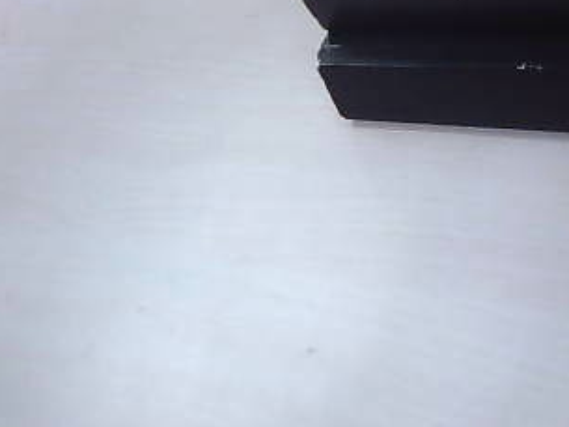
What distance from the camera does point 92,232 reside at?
0.337 m

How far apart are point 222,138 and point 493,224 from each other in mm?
121

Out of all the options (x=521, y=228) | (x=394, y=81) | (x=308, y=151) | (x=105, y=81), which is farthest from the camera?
(x=105, y=81)

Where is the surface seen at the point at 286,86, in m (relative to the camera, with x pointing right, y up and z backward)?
(0.001, 0.047, -0.325)

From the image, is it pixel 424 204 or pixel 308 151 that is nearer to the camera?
pixel 424 204

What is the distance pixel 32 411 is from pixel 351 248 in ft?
0.420

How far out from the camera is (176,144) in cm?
33.9

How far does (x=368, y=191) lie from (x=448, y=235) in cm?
3.6

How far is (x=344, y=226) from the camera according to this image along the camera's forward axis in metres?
0.276

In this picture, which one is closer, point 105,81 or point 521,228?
point 521,228

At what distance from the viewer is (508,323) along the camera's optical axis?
229 millimetres

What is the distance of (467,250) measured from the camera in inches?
9.76

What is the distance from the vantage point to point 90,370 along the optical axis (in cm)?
29.9

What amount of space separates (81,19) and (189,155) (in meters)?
0.127

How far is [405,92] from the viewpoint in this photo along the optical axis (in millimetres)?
269

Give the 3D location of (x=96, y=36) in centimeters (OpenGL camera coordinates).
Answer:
(-8.5, 8.0, -40.7)

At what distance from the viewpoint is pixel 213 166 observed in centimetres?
32.2

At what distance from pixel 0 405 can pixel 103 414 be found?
49 millimetres

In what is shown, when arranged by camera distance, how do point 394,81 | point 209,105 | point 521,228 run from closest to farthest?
point 521,228
point 394,81
point 209,105

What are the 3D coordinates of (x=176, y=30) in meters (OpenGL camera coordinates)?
(-0.046, 0.077, -0.379)

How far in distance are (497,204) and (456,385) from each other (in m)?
0.058

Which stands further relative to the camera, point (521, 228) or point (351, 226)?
point (351, 226)

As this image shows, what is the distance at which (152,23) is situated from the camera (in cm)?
39.0
